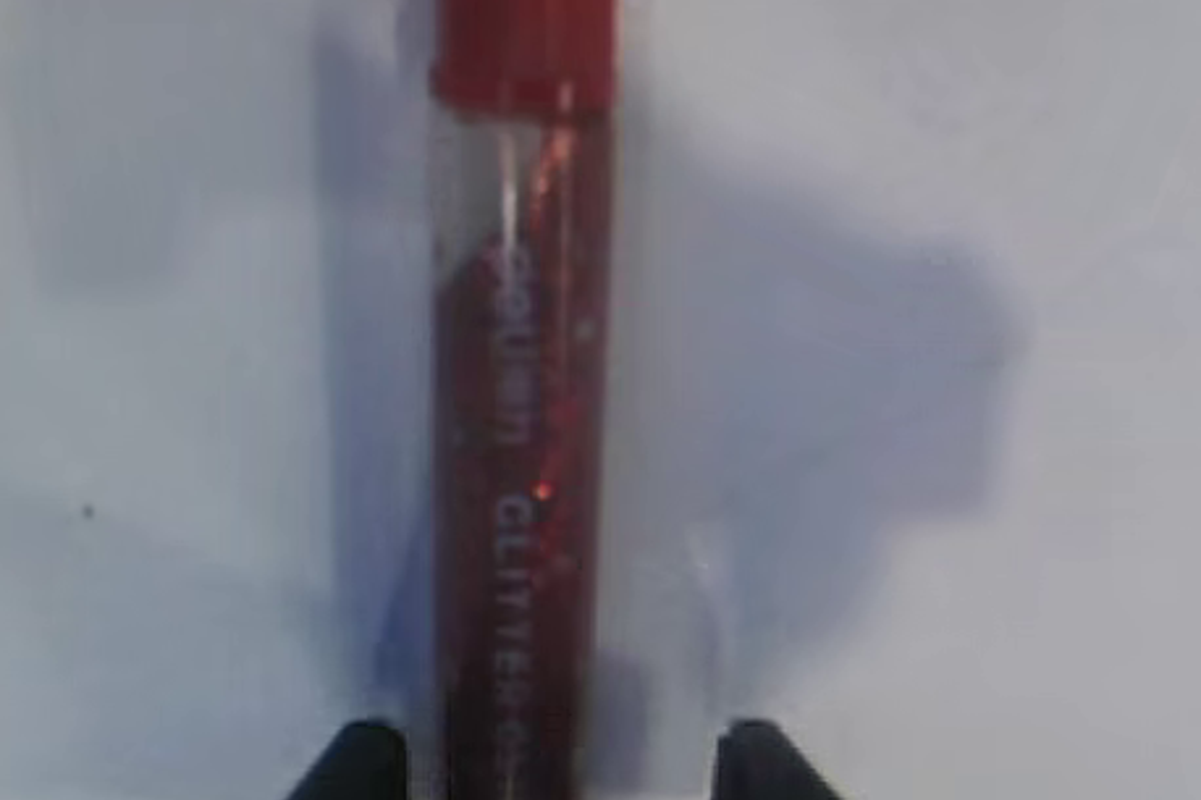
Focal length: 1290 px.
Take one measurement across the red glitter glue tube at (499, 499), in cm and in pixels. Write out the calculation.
Real span ≈ 1.3 cm
Edge pixels: (436, 499), (596, 499)
Span in pixels = 596 − 436 = 160 px
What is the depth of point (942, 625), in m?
0.128
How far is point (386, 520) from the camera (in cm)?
11.6
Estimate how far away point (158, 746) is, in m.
0.123
